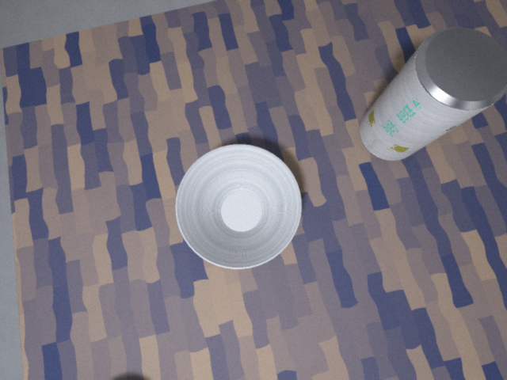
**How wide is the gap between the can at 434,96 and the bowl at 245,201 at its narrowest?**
Approximately 0.10 metres.

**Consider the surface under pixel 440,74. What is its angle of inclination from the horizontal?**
Approximately 0 degrees.

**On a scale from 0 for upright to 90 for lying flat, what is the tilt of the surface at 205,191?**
Approximately 34 degrees.

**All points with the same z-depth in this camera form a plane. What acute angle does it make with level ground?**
Approximately 12 degrees.

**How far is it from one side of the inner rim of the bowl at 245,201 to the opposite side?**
Approximately 0.11 metres.

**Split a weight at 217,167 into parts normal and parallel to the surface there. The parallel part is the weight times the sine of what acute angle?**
Approximately 56 degrees.

